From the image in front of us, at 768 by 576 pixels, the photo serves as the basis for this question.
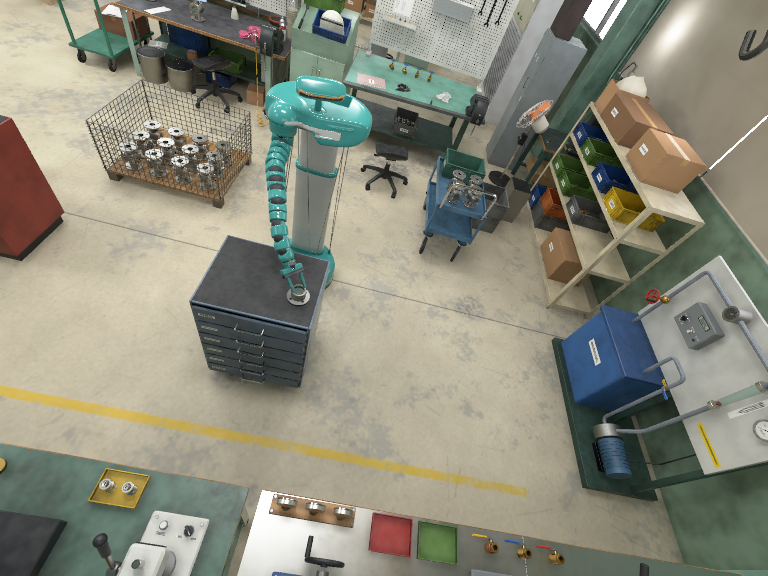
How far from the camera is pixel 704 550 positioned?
2.393 m

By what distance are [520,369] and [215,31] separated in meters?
4.711

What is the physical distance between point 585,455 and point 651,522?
601mm

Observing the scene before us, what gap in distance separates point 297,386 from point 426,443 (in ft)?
3.245

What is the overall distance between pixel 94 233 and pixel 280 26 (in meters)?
3.012

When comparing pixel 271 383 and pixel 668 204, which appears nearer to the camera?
pixel 271 383

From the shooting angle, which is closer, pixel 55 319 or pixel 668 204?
pixel 55 319

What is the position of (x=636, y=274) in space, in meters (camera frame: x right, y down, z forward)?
(2.223, -0.119, 3.185)

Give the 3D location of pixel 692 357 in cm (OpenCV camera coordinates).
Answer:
(207.3, 46.7, 243.1)

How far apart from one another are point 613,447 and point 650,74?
3.916 metres

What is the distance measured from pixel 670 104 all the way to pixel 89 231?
539.2 centimetres

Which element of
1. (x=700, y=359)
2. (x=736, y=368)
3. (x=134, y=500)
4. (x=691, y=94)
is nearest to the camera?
(x=134, y=500)

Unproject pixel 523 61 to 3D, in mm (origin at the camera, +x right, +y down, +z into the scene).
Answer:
(2048, -3326, 5312)

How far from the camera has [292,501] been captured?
1360 mm

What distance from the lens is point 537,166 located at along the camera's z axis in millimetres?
4501

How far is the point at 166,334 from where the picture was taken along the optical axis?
2.561 m

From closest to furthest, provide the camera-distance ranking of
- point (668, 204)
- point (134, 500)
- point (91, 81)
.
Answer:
point (134, 500), point (668, 204), point (91, 81)

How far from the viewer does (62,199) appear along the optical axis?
9.945ft

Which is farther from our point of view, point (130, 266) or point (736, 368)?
point (130, 266)

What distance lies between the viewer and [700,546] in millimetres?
2421

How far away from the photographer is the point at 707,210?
2.965m

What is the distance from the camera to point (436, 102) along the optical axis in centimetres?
414.5

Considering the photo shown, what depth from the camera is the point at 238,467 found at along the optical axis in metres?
2.182
